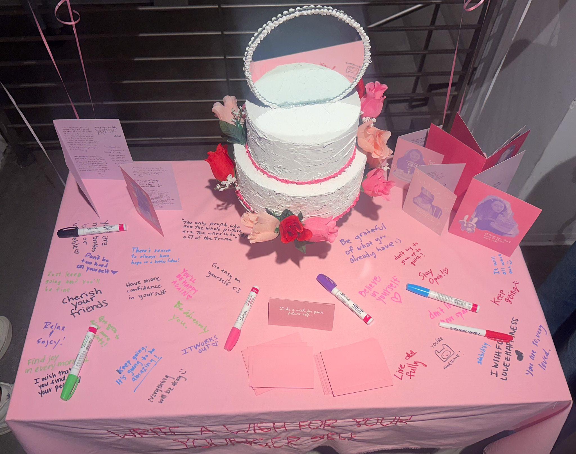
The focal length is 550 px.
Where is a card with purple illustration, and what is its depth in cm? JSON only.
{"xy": [494, 211], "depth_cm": 97.0}
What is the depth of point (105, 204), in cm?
107.6
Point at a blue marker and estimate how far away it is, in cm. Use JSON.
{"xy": [441, 297], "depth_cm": 96.2}
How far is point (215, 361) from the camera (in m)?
0.899
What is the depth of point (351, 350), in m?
0.910
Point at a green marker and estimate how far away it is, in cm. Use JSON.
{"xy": [78, 365], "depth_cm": 87.7}
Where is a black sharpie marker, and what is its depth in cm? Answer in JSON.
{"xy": [90, 230], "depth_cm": 103.1}
